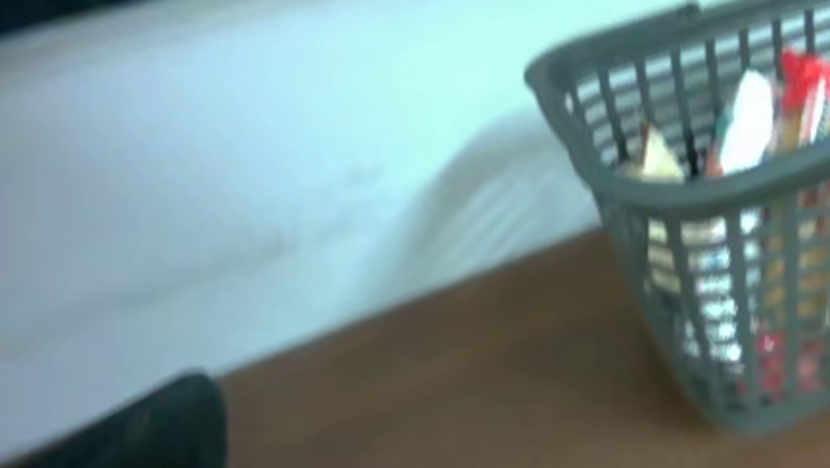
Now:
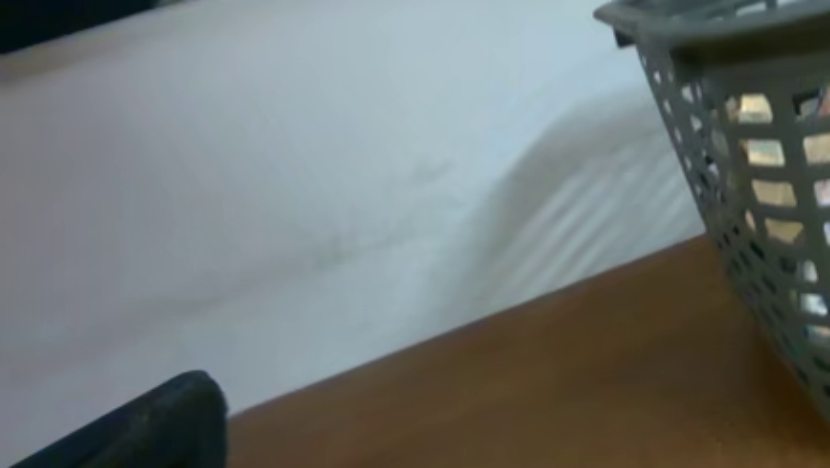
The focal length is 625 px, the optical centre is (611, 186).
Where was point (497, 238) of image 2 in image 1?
[428, 229]
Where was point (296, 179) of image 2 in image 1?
[237, 183]
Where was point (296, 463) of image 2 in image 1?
[256, 436]
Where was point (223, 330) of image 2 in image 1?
[169, 317]
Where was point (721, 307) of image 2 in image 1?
[623, 299]
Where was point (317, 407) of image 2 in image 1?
[267, 382]
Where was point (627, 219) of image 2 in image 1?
[545, 210]
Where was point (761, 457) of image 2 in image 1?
[649, 436]
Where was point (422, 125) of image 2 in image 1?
[358, 134]
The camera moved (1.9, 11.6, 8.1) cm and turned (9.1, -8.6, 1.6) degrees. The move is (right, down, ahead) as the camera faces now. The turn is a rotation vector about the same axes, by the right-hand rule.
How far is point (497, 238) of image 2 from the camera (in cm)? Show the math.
In image 1: (428, 229)
Lens distortion: small
Corrected for the turn = (428, 229) rotated by (-9.1, 8.6, -1.6) degrees = (526, 332)
Parallax in y = 332 − 238 = 94 px
Pixels from centre = 332 − 186 = 146 px
Depth = (focal length × move down − pixels from centre × move ahead) / parallax = (625 × 11.6 − 146 × 8.1) / 94 = (7250 − 1182.6) / 94 = 6067.4 / 94 = 64.5 cm
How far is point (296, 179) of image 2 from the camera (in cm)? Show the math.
In image 1: (237, 183)
Lens distortion: small
Corrected for the turn = (237, 183) rotated by (-9.1, 8.6, -1.6) degrees = (352, 288)
Parallax in y = 288 − 179 = 109 px
Pixels from centre = 288 − 186 = 102 px
Depth = (focal length × move down − pixels from centre × move ahead) / parallax = (625 × 11.6 − 102 × 8.1) / 109 = (7250 − 826.2) / 109 = 6423.8 / 109 = 58.9 cm
